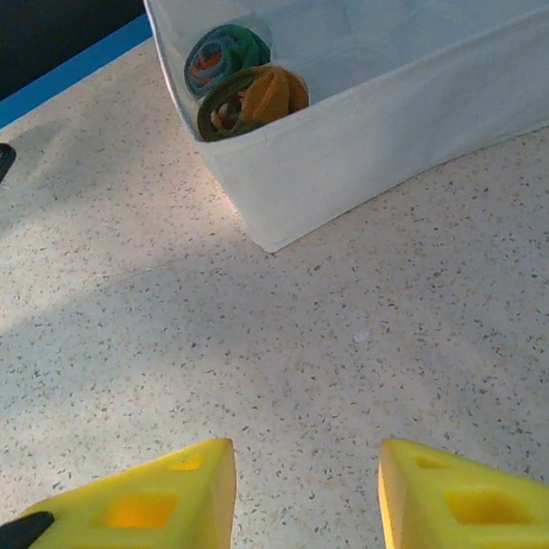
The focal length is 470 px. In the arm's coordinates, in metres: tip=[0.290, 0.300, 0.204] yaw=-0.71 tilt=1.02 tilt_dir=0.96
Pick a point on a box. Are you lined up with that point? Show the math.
Box: pixel (418, 83)
Where the gripper would land if lowered straight down: (363, 534)
Error right in the image: about 0.060 m
Error up in the image: about 0.247 m
Image right, in the arm's axes = (cos(yaw), sin(yaw)) = (cos(-0.71), sin(-0.71)) = (0.758, -0.652)
Image up, in the arm's axes = (-sin(yaw), cos(yaw)) = (0.652, 0.758)
Move = error right * image right + error up * image up = 0.060 * (0.758, -0.652) + 0.247 * (0.652, 0.758) = (0.207, 0.148) m
Target = tip + move = (0.290, 0.300) + (0.207, 0.148) = (0.497, 0.448) m
Length of the move = sqrt(0.207^2 + 0.148^2) = 0.254 m
Lined up (within 0.02 m)? 0.254 >= 0.02, so no
